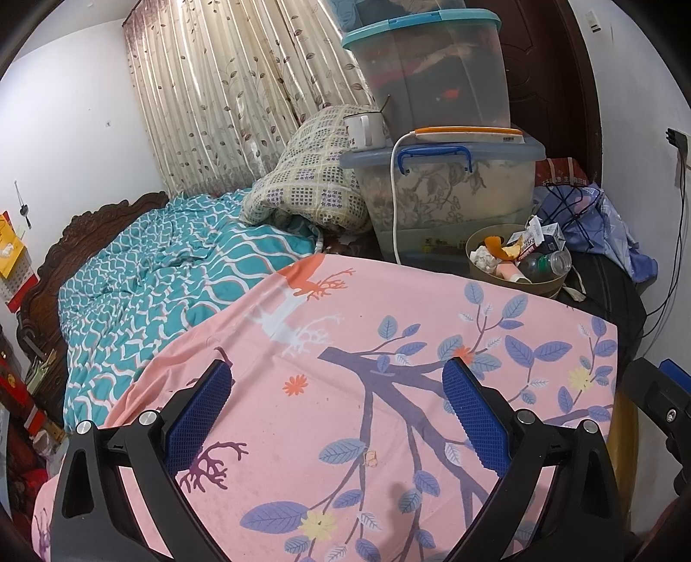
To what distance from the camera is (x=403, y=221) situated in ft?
1.977

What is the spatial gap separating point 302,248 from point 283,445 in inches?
22.07

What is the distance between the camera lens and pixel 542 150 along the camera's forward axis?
0.346 m

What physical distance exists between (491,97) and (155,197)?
7.966 ft

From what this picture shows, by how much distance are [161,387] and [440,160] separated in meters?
0.665

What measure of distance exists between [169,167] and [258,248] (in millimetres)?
1883

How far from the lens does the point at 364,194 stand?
0.621 metres

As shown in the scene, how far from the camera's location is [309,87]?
3.316 feet

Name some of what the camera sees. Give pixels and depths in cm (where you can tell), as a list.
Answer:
- tan waste bin [515, 281]: 35.0 cm
- pink floral sheet [345, 389]: 28.5 cm
- white cable [394, 203]
- teal quilt [172, 268]: 96.4 cm

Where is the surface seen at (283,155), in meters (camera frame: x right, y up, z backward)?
(-0.207, 0.504, -0.889)

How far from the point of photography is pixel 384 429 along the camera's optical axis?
0.755 ft

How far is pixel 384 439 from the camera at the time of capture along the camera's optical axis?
22.1 centimetres

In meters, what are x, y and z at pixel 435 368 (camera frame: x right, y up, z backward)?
(0.107, -0.087, -0.269)

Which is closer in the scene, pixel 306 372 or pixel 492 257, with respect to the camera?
pixel 306 372

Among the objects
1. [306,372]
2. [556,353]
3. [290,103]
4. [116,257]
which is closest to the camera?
[556,353]

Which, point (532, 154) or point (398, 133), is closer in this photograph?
point (532, 154)

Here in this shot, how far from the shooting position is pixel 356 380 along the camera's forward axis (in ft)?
0.955

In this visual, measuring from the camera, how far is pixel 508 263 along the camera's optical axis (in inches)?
15.94
